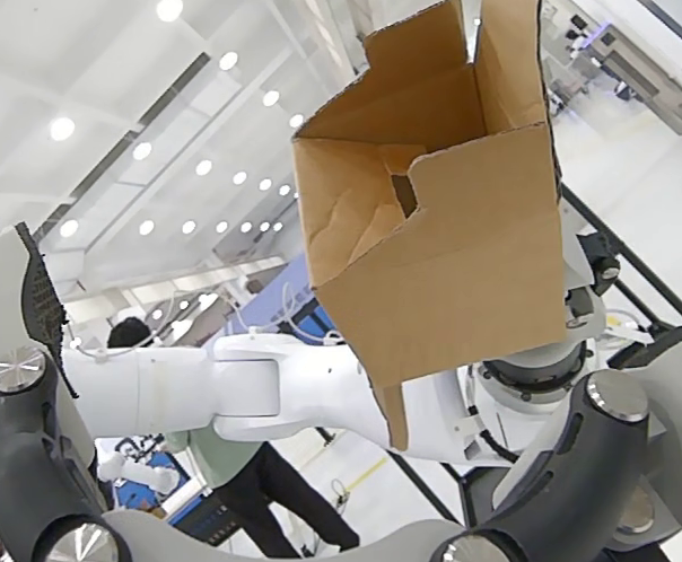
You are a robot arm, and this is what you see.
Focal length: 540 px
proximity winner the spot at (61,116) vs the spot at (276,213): spot at (61,116)
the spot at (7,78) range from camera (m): 3.6
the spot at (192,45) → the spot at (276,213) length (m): 2.5
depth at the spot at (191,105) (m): 5.2
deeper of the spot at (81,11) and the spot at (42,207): spot at (42,207)
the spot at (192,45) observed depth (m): 4.7
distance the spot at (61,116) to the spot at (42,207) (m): 1.1
